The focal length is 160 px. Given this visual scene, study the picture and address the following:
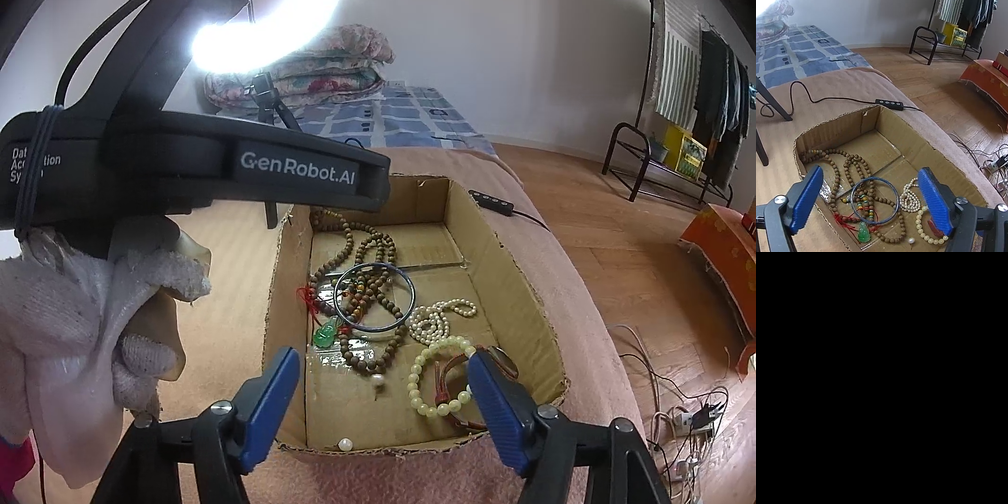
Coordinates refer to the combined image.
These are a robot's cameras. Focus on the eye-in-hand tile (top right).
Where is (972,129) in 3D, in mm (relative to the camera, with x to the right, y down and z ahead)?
(614, 23, 939)

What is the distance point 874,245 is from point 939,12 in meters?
1.919

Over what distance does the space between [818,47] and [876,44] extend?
1.199 m

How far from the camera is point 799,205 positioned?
66 millimetres

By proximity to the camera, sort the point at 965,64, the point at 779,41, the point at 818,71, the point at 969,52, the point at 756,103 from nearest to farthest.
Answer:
the point at 756,103, the point at 818,71, the point at 779,41, the point at 965,64, the point at 969,52

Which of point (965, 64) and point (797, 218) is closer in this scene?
point (797, 218)

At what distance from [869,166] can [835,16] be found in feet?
4.977

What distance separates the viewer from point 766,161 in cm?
21.4

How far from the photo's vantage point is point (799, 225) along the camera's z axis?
0.192 feet

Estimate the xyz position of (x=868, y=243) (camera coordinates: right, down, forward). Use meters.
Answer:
(-0.014, 0.154, 0.165)

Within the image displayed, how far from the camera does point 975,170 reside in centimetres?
30.2

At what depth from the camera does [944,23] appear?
1.623 metres

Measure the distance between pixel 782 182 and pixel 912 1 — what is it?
6.871 ft

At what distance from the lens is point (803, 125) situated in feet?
0.960

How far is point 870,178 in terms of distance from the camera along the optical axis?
222mm

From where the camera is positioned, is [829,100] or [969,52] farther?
[969,52]

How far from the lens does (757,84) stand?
0.194 m
